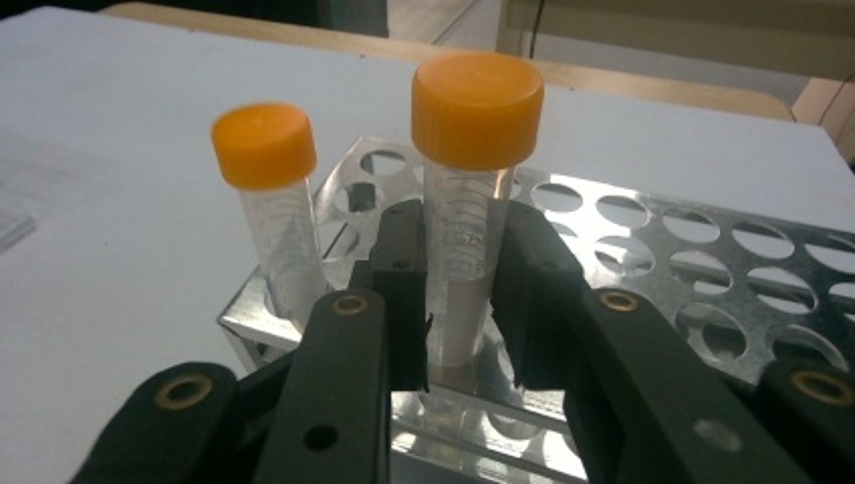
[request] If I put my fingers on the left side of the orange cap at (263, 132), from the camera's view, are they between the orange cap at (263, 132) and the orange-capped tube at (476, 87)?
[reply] No.
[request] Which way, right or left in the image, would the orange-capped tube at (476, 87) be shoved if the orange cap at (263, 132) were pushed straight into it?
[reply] Right.
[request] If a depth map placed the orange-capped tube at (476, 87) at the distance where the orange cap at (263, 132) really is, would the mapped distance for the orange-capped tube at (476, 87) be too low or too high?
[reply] Too high.
